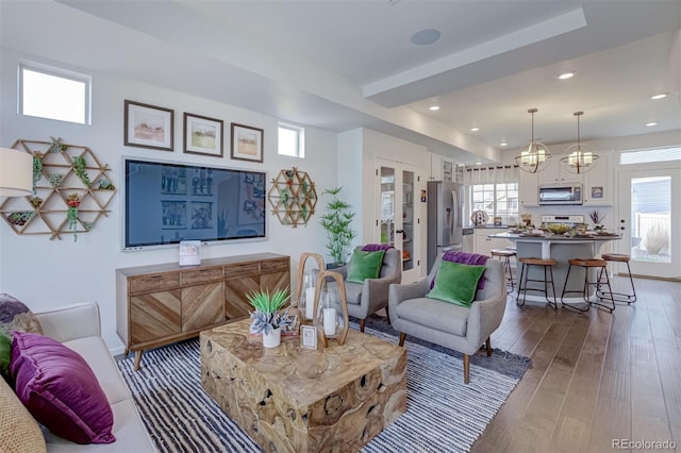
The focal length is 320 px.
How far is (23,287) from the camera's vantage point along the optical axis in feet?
8.22

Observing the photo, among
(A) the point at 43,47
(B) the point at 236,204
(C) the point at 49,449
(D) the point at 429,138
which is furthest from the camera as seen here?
(D) the point at 429,138

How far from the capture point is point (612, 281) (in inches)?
228

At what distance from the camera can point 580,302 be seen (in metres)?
4.43

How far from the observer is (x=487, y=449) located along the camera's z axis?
5.70ft

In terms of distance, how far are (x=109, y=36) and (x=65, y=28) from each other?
0.25 m

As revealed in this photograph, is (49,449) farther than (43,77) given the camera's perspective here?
No

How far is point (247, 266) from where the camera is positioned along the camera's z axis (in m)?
3.30

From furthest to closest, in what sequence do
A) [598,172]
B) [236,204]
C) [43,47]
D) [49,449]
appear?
[598,172]
[236,204]
[43,47]
[49,449]

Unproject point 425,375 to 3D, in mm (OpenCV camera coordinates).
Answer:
(652, 1152, 2494)

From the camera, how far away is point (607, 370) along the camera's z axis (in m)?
2.54

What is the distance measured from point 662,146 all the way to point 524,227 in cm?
345

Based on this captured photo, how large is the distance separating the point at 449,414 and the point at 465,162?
6.59m

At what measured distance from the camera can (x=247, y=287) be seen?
329 cm

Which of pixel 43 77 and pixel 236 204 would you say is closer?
pixel 43 77

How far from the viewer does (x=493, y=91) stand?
407 cm

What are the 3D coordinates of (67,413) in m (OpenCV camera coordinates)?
(-0.90, 0.62, 1.07)

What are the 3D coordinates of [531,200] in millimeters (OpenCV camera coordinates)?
(4237, -578, 7180)

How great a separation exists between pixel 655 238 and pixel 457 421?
6.66 meters

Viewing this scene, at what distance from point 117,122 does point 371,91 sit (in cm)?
261

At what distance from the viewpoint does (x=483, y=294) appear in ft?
9.13

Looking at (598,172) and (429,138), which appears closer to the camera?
(429,138)

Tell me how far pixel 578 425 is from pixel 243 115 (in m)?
4.01
